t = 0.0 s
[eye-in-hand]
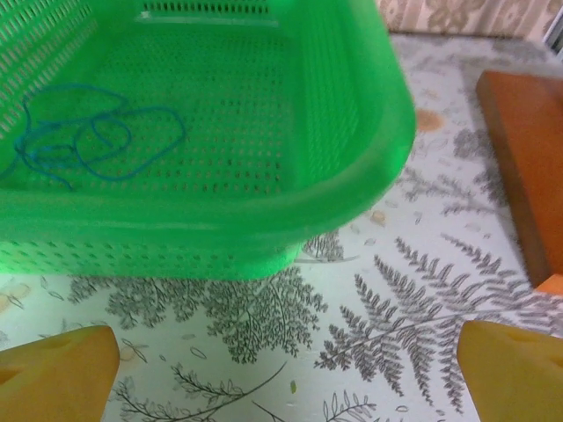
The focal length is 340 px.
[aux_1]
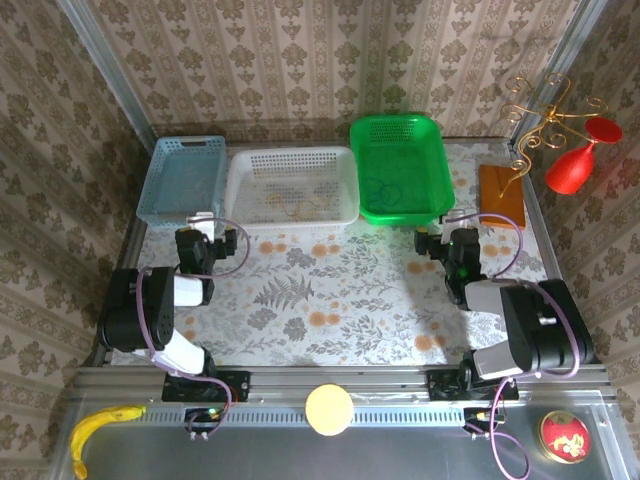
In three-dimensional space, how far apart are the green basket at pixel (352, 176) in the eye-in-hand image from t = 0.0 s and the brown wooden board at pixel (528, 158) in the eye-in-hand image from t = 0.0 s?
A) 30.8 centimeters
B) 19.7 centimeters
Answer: B
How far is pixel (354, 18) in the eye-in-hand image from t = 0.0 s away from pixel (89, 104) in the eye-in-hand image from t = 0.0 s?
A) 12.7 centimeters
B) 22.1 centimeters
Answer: B
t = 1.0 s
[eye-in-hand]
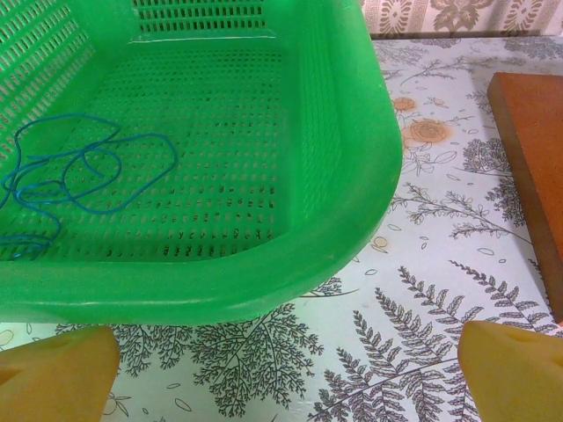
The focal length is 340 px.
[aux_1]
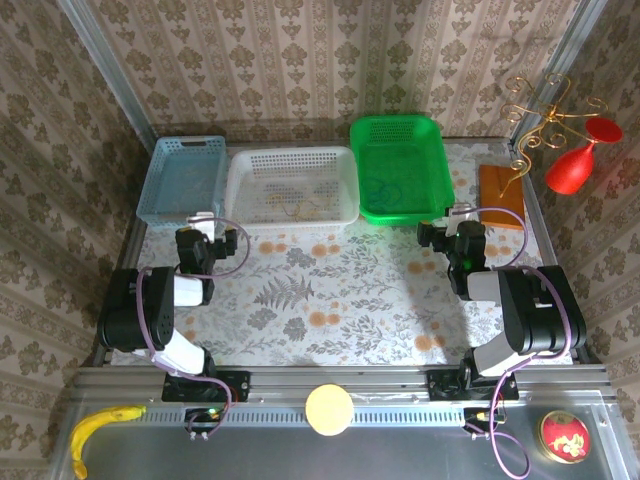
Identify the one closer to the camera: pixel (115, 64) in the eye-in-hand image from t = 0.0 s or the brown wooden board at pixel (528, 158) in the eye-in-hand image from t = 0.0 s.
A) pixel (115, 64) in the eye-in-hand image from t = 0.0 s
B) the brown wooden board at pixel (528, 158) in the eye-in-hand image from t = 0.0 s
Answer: B
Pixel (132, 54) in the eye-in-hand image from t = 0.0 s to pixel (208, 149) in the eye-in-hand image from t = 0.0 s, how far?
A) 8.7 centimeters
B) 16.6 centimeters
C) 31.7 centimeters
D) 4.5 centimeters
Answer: B
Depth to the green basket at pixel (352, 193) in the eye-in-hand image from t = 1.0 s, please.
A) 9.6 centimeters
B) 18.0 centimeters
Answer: A
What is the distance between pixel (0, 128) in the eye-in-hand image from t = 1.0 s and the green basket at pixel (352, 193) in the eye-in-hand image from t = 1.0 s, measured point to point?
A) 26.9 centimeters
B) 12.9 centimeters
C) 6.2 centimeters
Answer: A
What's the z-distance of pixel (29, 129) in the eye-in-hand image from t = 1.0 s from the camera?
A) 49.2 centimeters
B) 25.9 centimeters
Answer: B
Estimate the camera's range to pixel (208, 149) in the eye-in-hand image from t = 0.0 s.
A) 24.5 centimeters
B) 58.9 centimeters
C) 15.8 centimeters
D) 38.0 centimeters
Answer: A
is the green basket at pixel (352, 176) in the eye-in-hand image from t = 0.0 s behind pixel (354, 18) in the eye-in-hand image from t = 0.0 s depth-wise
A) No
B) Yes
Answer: A
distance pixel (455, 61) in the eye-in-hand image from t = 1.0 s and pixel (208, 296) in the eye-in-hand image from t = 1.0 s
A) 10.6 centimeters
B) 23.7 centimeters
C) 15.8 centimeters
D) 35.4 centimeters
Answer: D
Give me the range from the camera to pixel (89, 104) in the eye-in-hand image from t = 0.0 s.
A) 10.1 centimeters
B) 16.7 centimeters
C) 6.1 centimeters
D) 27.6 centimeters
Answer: D
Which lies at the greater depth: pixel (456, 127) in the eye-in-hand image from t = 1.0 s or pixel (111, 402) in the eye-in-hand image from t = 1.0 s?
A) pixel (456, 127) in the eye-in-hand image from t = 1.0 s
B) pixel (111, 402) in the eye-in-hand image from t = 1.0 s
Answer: A
